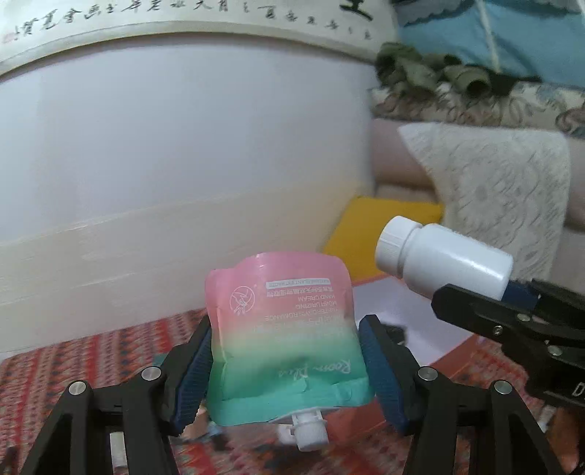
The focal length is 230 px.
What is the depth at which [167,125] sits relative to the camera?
0.415 meters

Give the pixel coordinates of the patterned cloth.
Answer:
[91, 365]

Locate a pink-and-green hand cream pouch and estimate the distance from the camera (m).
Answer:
(283, 329), 0.090 m

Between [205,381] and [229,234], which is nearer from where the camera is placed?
[205,381]

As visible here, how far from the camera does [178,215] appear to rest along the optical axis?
0.505 meters

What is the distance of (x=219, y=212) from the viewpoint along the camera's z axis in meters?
0.552

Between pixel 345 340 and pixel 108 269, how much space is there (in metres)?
0.608

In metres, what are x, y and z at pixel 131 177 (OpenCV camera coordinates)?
(-0.370, -0.157, 0.416)

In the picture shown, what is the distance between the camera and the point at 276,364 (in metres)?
0.084

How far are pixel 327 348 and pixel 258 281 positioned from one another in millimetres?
42

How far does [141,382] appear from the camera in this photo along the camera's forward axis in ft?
0.185

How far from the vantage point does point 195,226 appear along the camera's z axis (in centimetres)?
53.4

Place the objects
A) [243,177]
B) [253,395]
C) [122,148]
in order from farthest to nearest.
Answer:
[243,177] > [122,148] > [253,395]

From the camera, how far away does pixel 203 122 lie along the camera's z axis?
1.485 feet

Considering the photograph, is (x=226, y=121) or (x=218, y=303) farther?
(x=226, y=121)

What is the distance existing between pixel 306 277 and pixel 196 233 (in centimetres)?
50.5

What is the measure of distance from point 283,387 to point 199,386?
0.113 ft

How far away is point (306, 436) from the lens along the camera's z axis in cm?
6.3

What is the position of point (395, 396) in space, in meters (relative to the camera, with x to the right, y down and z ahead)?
(0.035, 0.051, 0.059)
